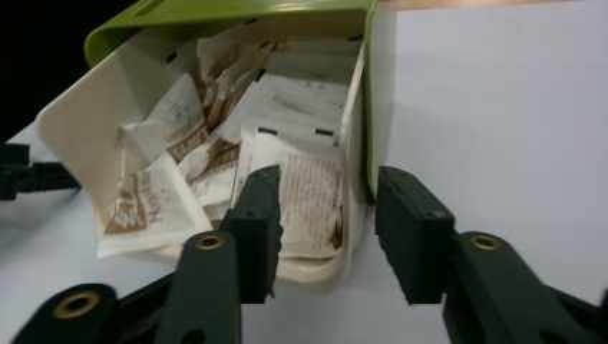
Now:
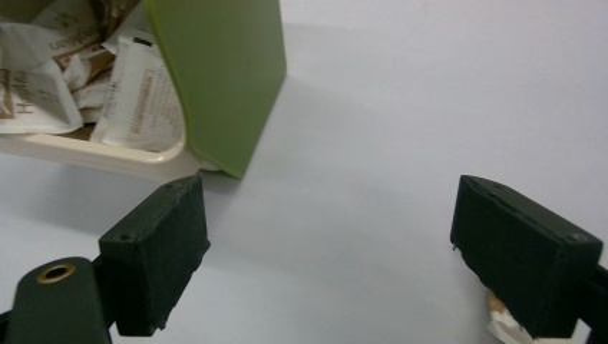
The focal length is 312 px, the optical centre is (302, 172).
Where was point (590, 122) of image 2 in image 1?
out of view
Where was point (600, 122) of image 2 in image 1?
out of view
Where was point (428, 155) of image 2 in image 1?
[573, 169]
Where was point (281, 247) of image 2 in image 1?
hidden
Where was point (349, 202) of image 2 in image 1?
[499, 223]
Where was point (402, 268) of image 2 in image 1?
[587, 292]
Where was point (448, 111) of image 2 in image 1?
[580, 122]
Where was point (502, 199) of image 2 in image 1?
on the gripper
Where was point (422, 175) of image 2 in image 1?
[574, 191]
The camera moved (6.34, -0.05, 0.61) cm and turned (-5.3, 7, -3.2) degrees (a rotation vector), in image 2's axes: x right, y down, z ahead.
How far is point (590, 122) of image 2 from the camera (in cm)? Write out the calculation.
In image 1: out of view, so can't triangulate
Depth by eye ≈ 21.8 cm
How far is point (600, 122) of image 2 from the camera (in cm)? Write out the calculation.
In image 1: out of view, so can't triangulate
Depth by eye ≈ 21.8 cm
